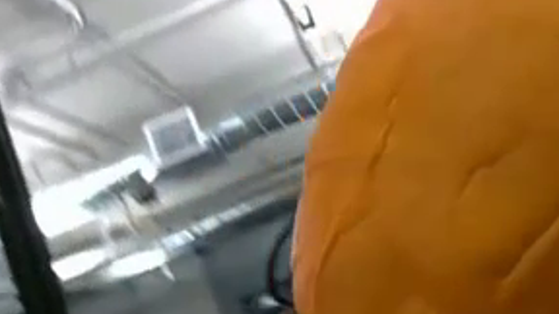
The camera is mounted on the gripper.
Camera-to-surface at x=556, y=161 range? (Unit: inches) Format: JSON

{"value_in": 3.1}

Does the surface at x=228, y=128 appear closer to the camera than the surface at x=484, y=157 in this picture? Format: JSON

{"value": false}

How much farther from the camera is the surface at x=164, y=95 than the surface at x=460, y=171? (Unit: inches) Format: JSON

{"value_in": 157.6}

Tell me whether the surface at x=45, y=82 is closer to the camera than the surface at x=402, y=243. Format: JSON

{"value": false}

How far apart, point to point, are the surface at x=402, y=243 and the surface at x=484, y=157? (Unit: inches) Format: JSON

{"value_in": 0.6}

Now find how far the surface at x=45, y=82 is from the surface at x=164, y=95. (Unit: inches) Format: JSON

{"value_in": 29.4}

